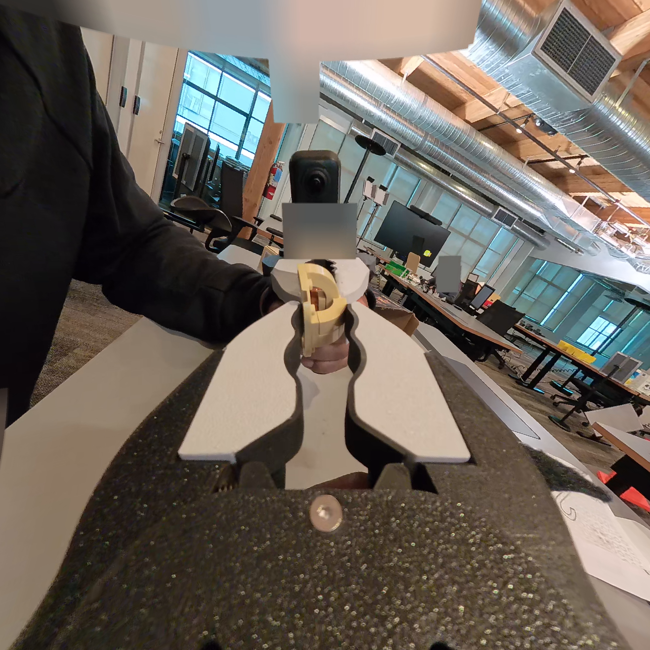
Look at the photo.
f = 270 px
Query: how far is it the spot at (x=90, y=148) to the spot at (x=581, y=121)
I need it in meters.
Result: ~3.59m
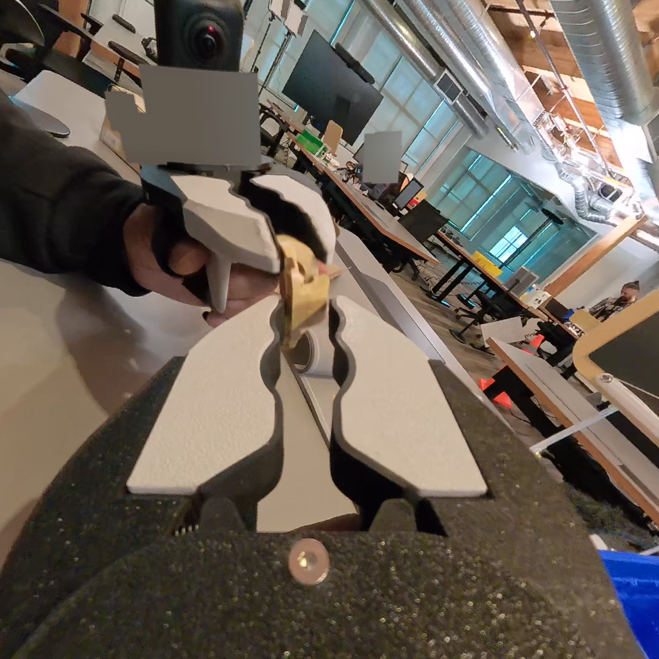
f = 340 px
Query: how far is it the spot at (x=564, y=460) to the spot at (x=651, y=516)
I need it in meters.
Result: ~0.45m
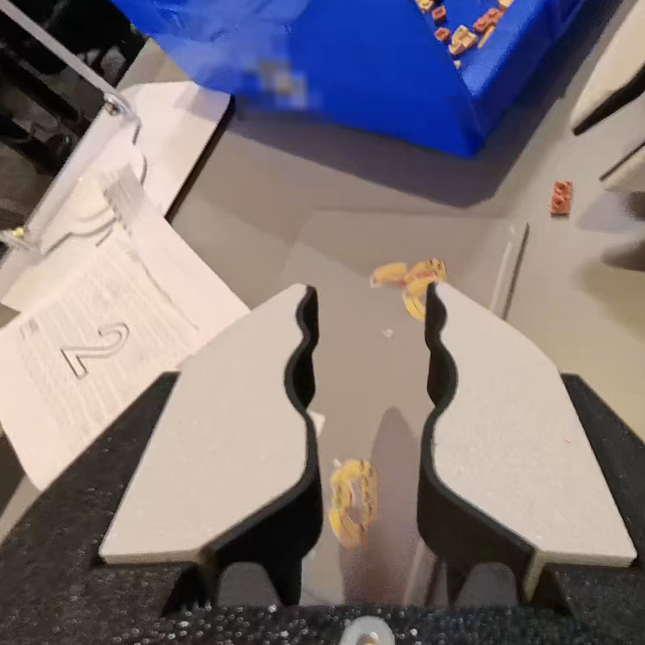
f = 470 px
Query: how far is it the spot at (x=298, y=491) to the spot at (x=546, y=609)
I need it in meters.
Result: ~0.04m
